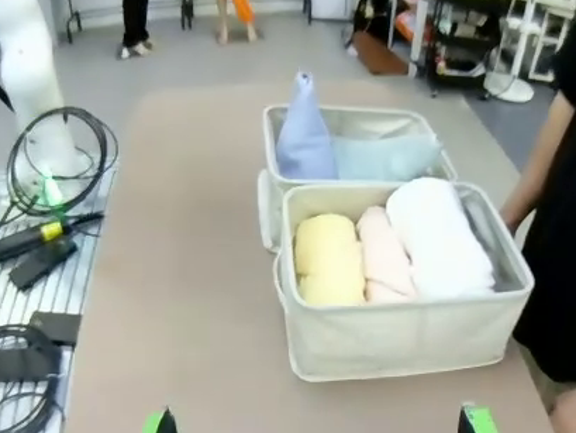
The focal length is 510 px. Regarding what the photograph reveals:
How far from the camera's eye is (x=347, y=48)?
3760 mm

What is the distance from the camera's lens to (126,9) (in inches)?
133.96

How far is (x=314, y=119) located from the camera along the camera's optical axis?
2.600 feet

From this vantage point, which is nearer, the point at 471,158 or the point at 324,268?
the point at 324,268

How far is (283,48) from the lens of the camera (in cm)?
371.8

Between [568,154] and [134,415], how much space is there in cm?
65.5

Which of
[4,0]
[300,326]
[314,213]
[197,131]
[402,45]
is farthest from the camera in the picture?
[402,45]

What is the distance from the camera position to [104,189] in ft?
3.694

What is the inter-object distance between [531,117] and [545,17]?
102.6cm

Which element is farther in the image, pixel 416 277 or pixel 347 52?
pixel 347 52

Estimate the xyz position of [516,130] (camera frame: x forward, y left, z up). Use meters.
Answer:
(2.899, -1.383, 0.553)

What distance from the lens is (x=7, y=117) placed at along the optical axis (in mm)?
2996

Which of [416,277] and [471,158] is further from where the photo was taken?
[471,158]

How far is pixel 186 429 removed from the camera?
54.8cm

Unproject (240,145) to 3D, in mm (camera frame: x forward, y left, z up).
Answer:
(1000, 95, 139)

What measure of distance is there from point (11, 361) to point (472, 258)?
73.6cm

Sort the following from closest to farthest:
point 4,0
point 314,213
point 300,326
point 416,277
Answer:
point 300,326, point 416,277, point 314,213, point 4,0

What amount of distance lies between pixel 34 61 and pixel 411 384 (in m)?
0.879

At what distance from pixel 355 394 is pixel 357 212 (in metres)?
0.255

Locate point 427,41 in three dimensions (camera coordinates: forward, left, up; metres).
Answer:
(3.249, -0.919, 1.199)

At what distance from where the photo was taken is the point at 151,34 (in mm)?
4012

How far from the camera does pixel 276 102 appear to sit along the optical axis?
3.761 ft

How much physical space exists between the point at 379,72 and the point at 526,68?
46.36 inches
